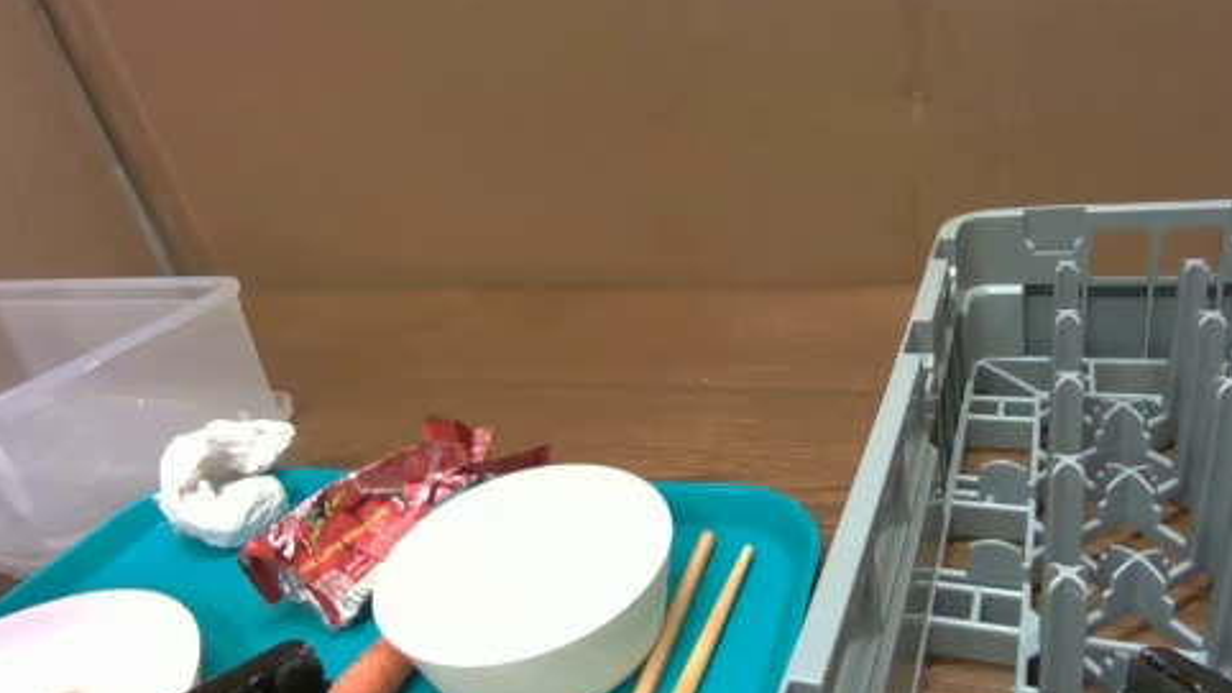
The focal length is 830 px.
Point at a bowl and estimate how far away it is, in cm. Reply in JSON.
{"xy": [520, 589], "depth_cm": 32.9}
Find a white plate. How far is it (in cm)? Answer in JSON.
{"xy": [77, 661], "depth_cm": 37.7}
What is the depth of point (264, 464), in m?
0.48
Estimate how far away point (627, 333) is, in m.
0.64
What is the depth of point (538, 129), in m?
0.68
